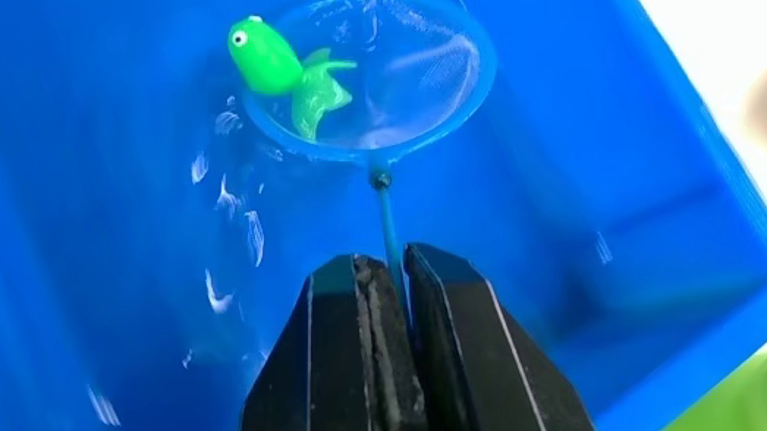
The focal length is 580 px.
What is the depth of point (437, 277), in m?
0.075
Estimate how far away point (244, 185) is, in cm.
18.6
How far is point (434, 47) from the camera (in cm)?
16.9
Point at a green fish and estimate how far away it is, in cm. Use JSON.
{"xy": [264, 56], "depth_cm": 16.5}
